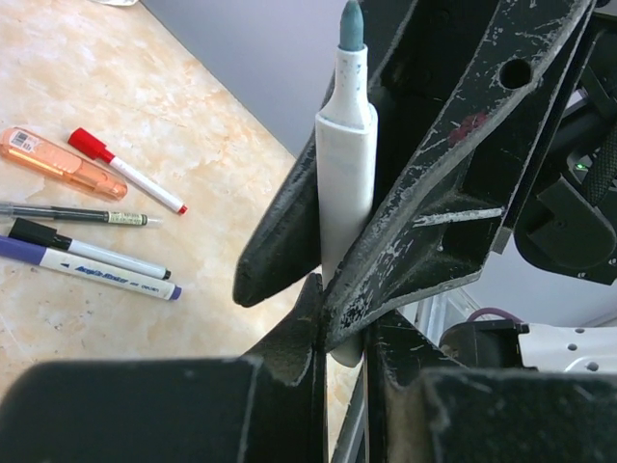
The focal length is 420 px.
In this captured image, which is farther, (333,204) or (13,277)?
(13,277)

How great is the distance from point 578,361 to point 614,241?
0.449ft

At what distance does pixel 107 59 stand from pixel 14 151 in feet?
0.57

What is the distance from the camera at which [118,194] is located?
13.68 inches

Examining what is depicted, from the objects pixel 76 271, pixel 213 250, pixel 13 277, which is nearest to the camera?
pixel 13 277

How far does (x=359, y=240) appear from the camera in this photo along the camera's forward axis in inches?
3.67

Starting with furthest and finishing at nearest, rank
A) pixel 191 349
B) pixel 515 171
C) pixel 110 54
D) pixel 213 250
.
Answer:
pixel 110 54
pixel 213 250
pixel 191 349
pixel 515 171

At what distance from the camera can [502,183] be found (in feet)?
0.40

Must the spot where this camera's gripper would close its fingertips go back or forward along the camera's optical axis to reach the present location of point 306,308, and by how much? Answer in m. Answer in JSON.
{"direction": "back", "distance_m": 0.039}

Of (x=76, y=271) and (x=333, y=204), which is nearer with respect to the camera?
(x=333, y=204)

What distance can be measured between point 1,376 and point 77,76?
0.901 ft

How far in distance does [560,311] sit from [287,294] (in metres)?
0.46

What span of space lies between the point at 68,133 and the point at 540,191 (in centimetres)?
35.6

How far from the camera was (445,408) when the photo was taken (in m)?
0.03

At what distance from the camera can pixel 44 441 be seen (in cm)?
3.3

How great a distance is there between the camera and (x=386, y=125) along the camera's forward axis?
11.7 cm

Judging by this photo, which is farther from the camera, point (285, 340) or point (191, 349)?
point (191, 349)

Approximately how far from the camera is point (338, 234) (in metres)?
0.10

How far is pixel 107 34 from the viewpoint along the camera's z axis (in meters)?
0.46

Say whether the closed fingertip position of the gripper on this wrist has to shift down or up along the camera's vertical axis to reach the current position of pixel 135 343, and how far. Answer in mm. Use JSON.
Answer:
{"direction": "down", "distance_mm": 58}

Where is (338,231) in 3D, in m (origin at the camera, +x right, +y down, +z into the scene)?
(0.007, 0.000, 0.099)

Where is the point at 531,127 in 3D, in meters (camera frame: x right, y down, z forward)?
(0.065, -0.030, 0.116)

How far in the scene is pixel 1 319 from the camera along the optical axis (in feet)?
0.85

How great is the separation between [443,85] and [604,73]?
0.371 ft

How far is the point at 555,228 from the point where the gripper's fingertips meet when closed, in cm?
11.9

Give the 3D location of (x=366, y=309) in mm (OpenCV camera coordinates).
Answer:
(14, 19, 101)

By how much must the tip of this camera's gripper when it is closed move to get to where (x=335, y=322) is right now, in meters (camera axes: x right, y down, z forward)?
(-0.008, 0.002, -0.052)
